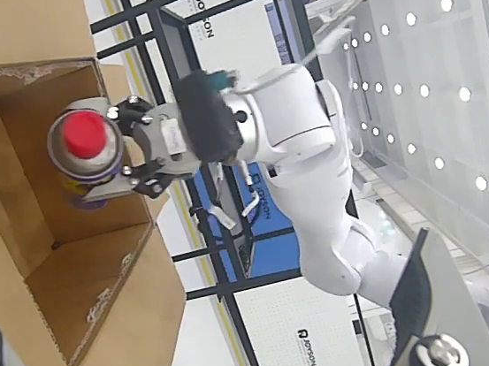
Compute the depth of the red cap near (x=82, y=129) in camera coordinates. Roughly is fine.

~36 centimeters

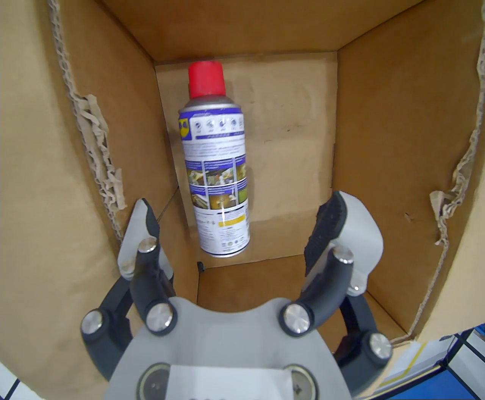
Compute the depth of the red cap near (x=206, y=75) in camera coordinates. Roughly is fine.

~15 centimeters

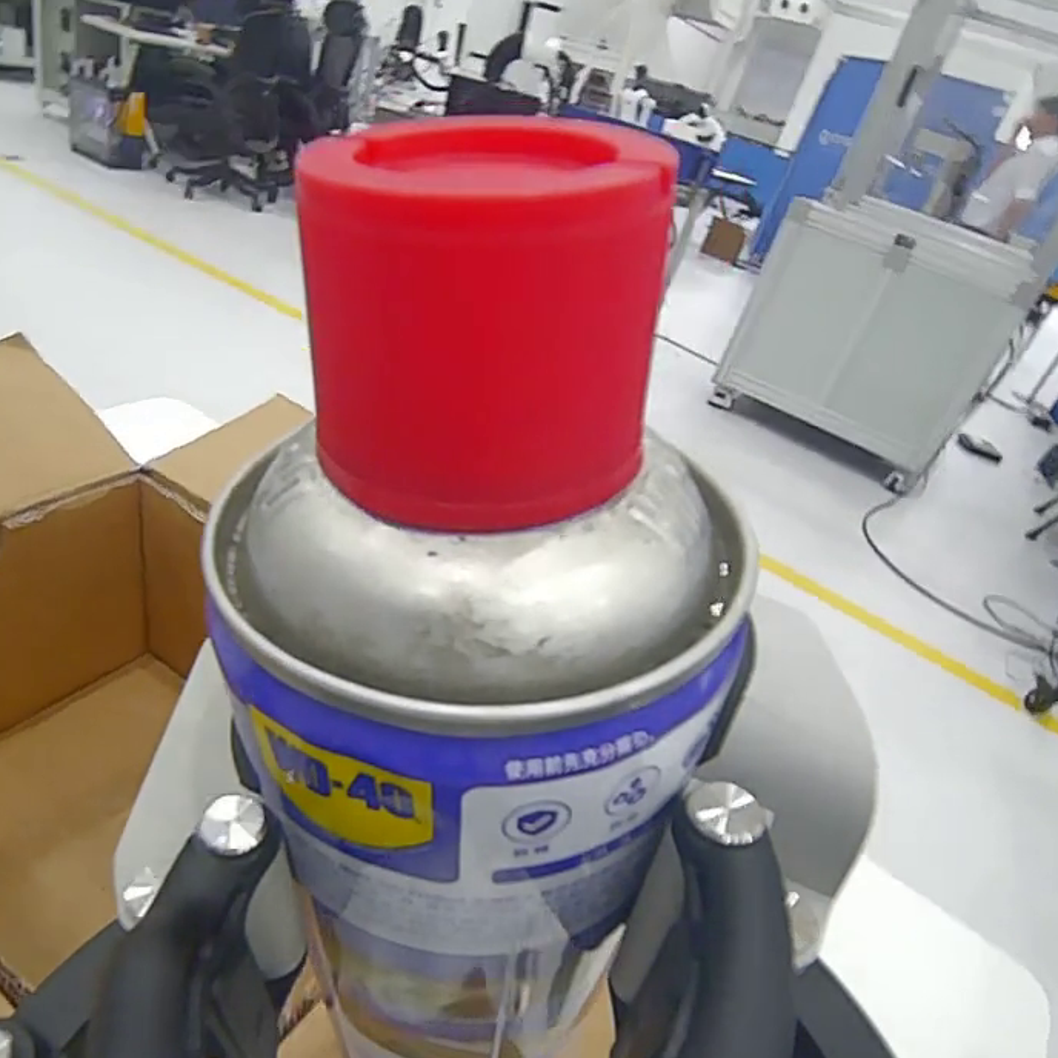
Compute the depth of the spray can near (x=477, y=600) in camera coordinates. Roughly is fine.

~7 centimeters

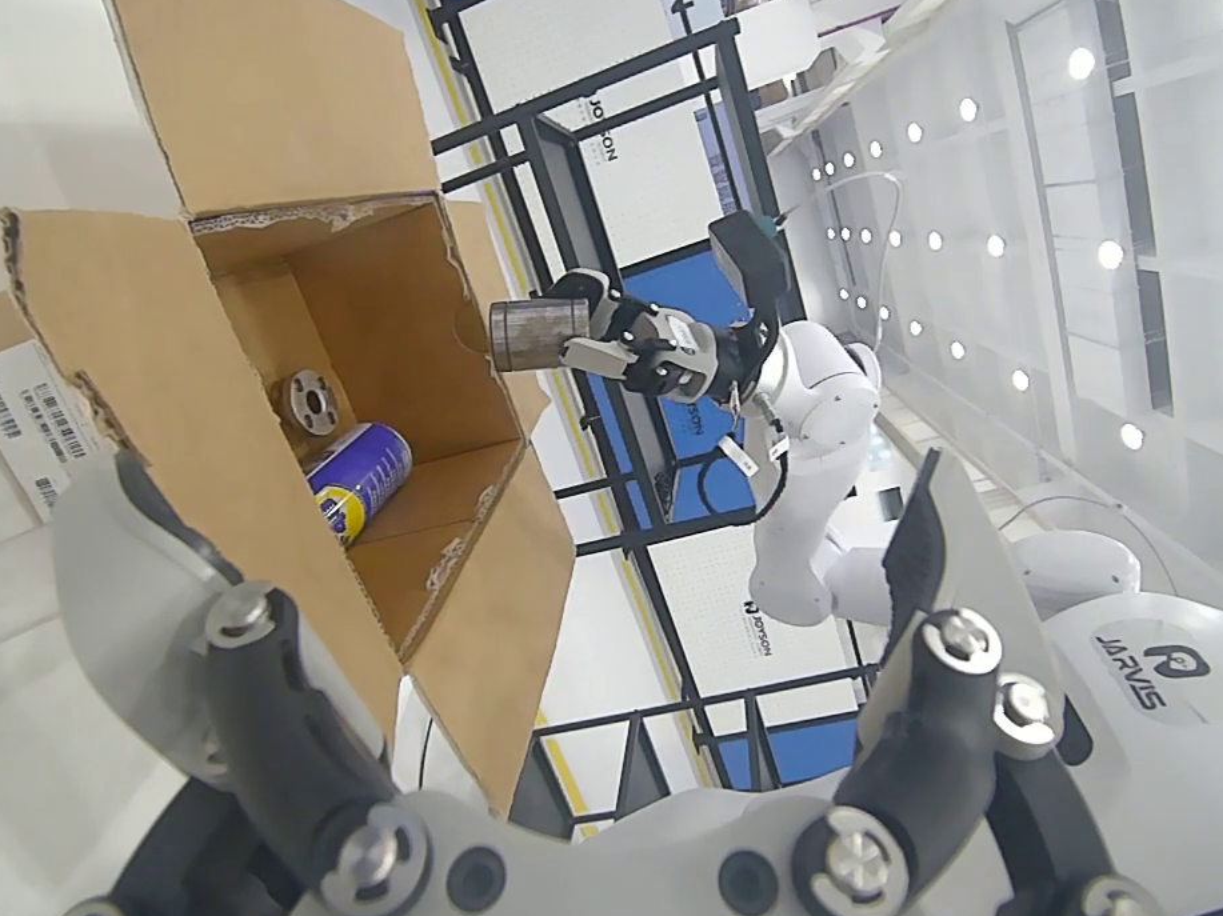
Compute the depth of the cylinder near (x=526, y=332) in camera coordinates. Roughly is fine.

~45 centimeters

